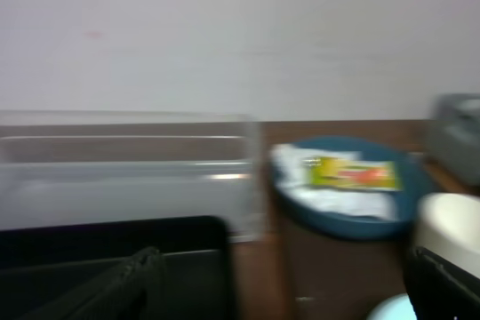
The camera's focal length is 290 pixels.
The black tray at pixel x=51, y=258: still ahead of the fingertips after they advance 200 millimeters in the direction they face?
no

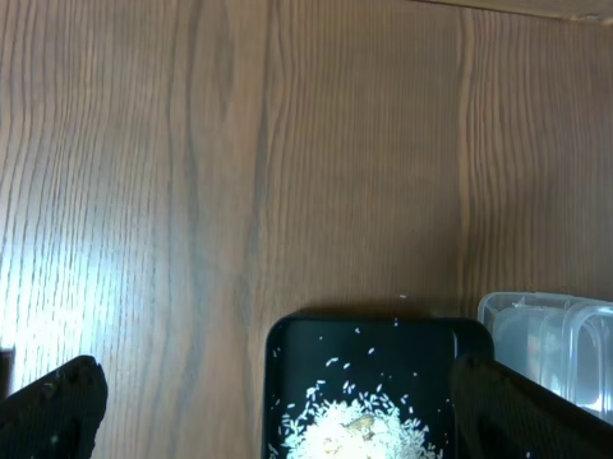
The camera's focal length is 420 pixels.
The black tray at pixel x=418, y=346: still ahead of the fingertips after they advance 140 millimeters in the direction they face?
yes

